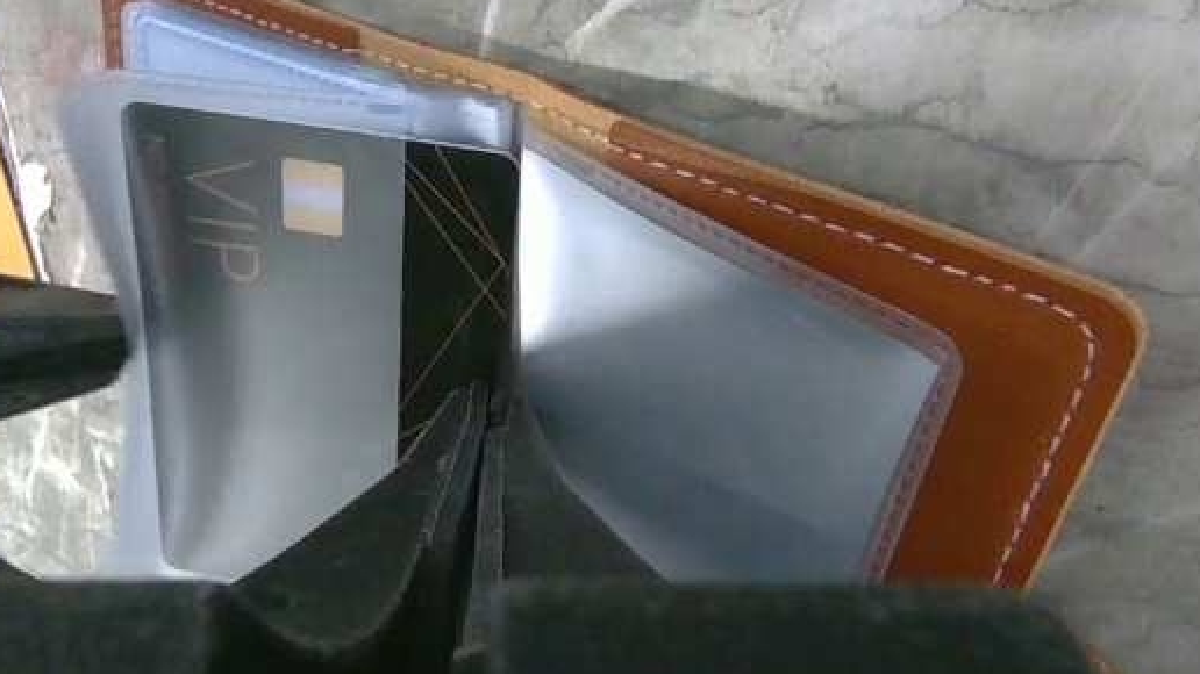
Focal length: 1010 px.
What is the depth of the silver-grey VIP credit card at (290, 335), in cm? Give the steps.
Actual size ≈ 5.4 cm
Endpoints: (150, 335), (508, 335)
Size in the image = 508 - 150 = 358 px
Depth = focal length · actual size / size in the image = 1010 · 5.4 / 358 = 15.2 cm
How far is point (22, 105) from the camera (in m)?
0.20
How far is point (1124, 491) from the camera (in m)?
0.11
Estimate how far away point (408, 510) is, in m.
0.10
